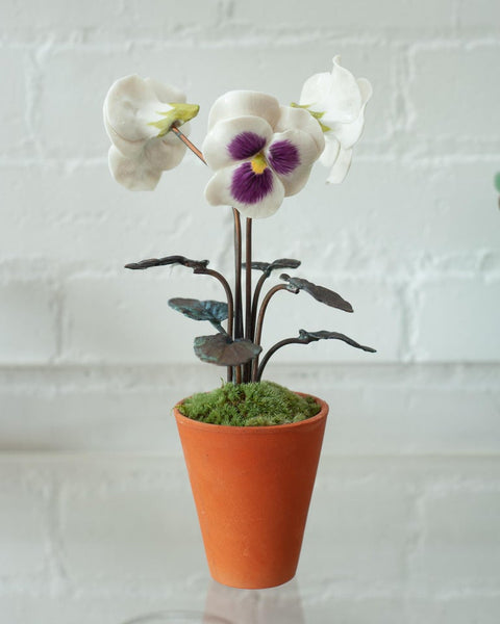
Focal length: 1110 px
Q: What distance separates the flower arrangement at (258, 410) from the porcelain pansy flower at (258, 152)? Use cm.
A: Roughly 12.9 cm in a straight line.
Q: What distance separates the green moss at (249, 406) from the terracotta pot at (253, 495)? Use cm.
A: Roughly 4.5 cm in a straight line.
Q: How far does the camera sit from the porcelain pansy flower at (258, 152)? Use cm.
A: Somewhere near 53.0 cm.
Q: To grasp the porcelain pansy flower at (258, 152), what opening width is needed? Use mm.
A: It's about 57 mm across.
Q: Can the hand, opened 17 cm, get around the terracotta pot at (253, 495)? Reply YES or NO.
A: YES
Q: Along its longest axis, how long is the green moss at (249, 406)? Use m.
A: Somewhere around 0.072 m.
